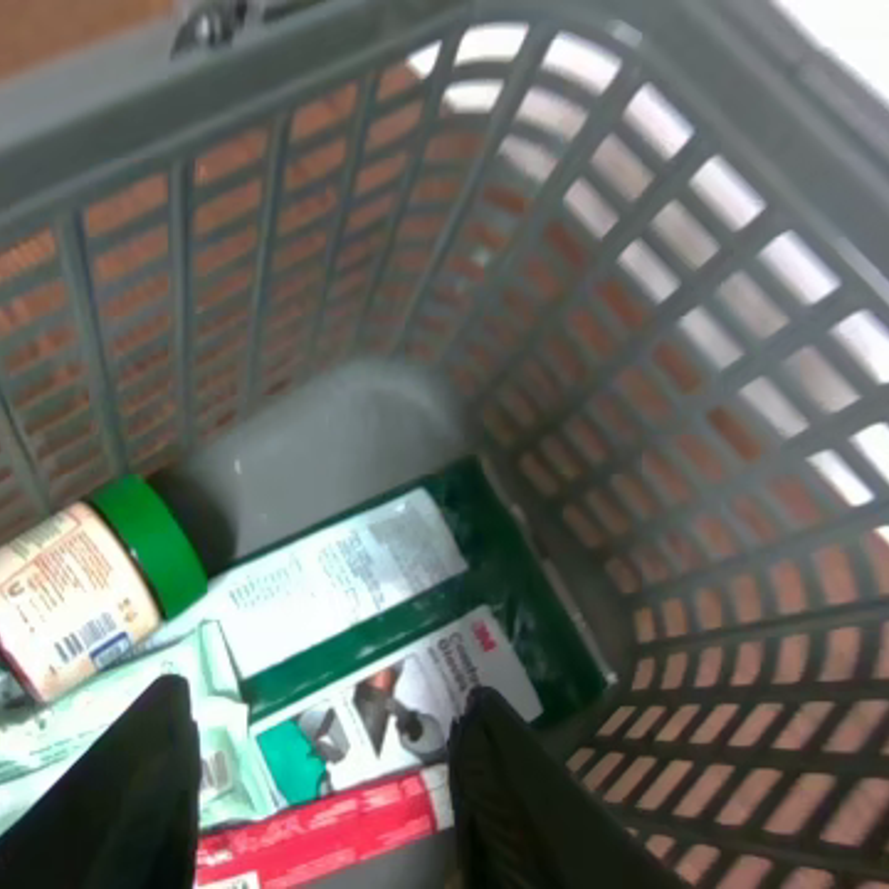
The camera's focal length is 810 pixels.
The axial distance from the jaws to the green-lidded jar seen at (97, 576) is 19.4 centimetres.
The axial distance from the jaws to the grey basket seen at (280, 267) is 24.3 centimetres.
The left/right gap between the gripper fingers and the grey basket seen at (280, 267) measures 2.0 centimetres to the left.
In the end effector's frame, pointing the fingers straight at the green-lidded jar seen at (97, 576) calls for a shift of 9.4 centimetres to the left and 11.6 centimetres down.
